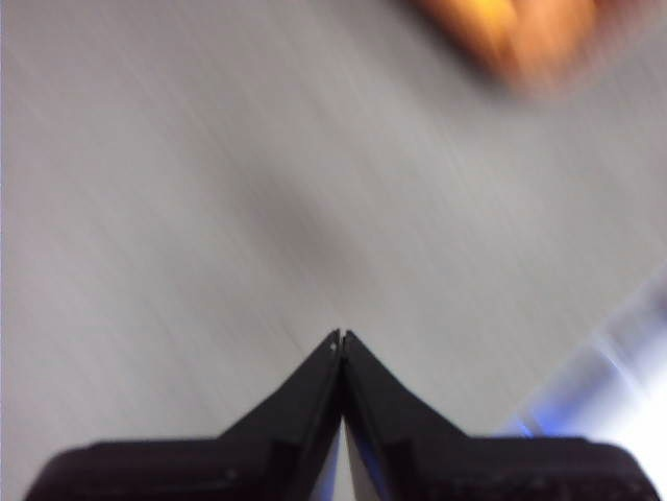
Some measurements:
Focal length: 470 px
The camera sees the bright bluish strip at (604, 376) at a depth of 35.4cm.
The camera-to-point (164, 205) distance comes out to 43.9cm.
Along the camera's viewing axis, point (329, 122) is 45.3cm out.
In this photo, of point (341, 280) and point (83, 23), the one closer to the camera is point (341, 280).
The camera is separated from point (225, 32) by 49.9cm.
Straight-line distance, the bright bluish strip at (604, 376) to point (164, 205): 39.4cm.
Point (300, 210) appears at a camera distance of 42.4cm.
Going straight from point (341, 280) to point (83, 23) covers 41.0cm.
